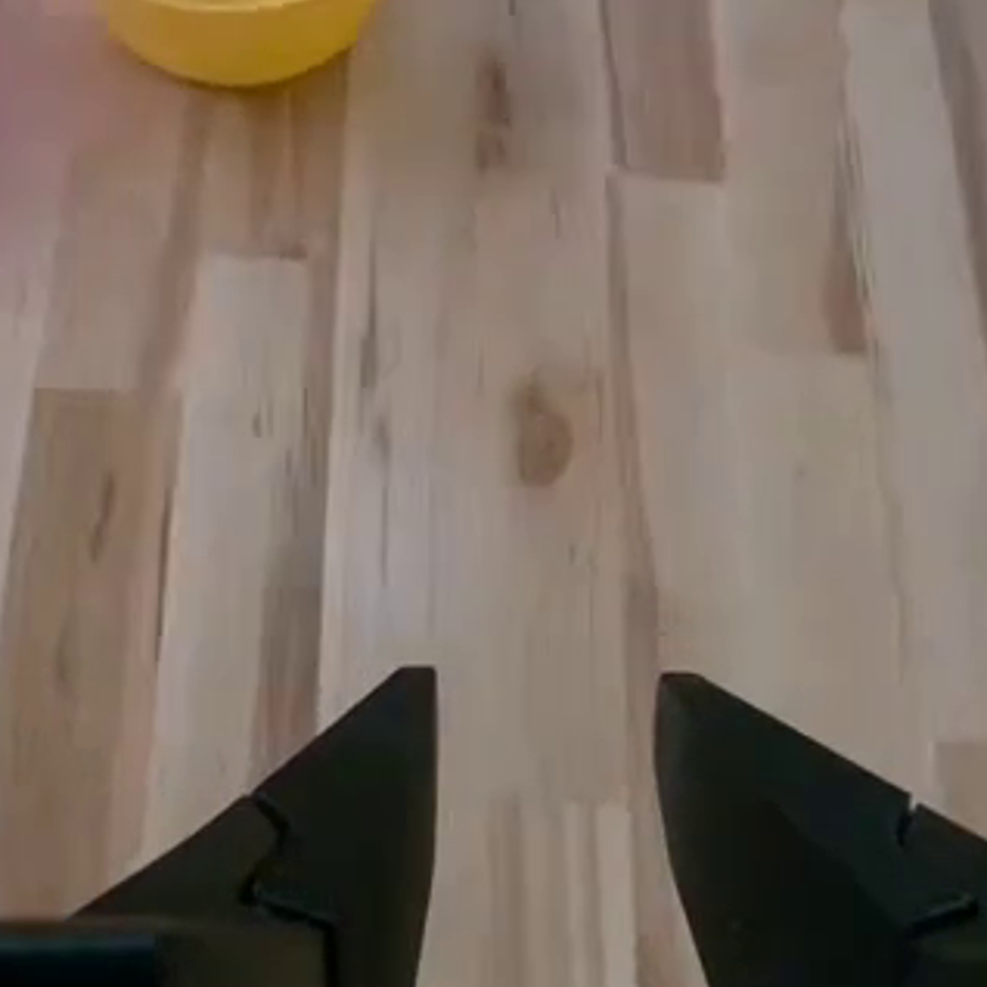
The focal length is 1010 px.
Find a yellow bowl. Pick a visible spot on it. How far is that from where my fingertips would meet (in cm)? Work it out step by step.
Where the fingertips would meet: pixel (557, 734), depth ≈ 11.0 cm
Yellow bowl: pixel (274, 38), depth ≈ 31.2 cm
Forward = object depth - fingertip depth = 31.2 - 11.0 = 20.2 cm
Right of the fingertips ≈ -6.9 cm
Down from the fingertips ≈ -18.1 cm
Total distance = √(forward² + right² + down²) = √(20.2² + (-6.9)² + (-18.1)²) = 28.0 cm
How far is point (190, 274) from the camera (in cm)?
31.5
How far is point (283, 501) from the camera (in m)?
0.30
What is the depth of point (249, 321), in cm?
31.3
